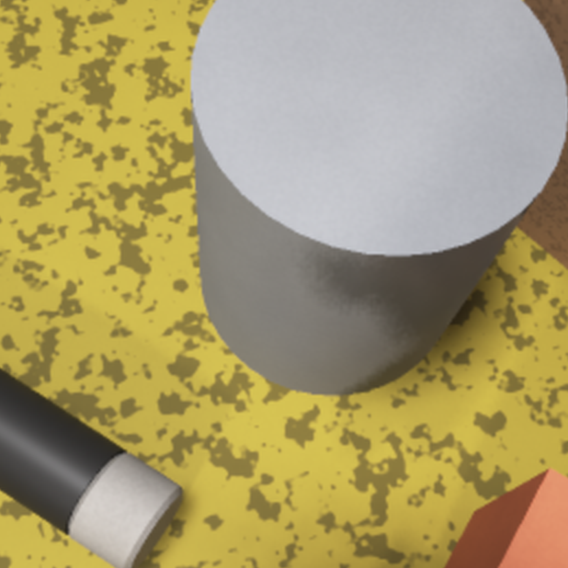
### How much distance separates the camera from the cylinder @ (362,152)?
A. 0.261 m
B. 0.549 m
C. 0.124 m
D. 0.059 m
C. 0.124 m

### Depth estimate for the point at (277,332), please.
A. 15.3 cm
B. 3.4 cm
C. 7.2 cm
A. 15.3 cm

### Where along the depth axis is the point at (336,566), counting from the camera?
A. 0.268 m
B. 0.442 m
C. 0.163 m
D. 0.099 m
C. 0.163 m

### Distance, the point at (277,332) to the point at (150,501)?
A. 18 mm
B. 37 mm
B. 37 mm

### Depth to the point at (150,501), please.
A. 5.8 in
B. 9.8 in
A. 5.8 in

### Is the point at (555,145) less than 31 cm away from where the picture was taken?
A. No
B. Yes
B. Yes

